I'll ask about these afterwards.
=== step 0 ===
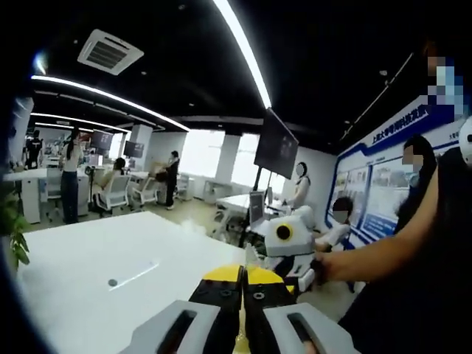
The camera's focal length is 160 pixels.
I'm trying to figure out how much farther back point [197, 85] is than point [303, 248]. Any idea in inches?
~86.6in
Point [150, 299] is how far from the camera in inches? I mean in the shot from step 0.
~13.7in
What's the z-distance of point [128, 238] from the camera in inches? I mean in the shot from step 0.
~25.0in
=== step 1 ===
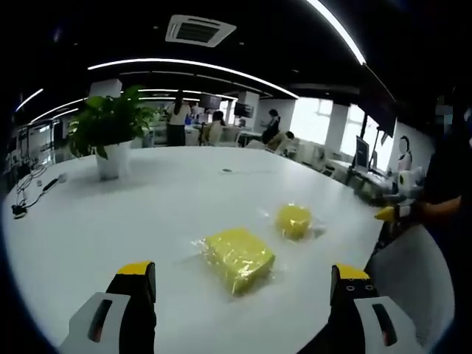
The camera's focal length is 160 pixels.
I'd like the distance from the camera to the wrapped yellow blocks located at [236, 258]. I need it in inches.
~7.9in
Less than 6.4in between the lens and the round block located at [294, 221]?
no
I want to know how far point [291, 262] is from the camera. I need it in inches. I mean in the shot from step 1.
~10.1in
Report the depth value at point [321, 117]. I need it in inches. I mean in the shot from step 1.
~161.1in
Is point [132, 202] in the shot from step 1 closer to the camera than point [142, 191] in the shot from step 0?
yes
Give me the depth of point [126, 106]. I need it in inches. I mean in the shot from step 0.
~120.9in
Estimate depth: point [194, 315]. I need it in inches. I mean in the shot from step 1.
~5.5in
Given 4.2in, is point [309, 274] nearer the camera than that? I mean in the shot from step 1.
no
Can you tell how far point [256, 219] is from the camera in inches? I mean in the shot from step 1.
~14.5in
